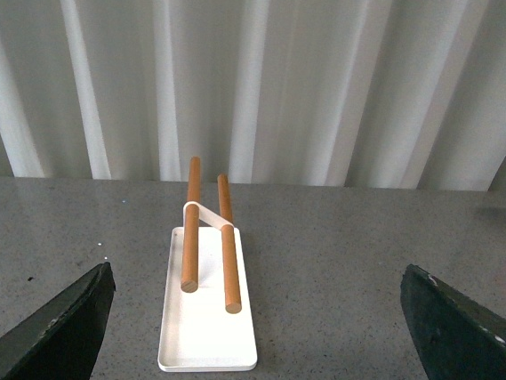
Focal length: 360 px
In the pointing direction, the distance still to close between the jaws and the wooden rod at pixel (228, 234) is 0.26 meters.
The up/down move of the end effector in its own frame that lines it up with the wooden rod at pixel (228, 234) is 0.16 meters down.
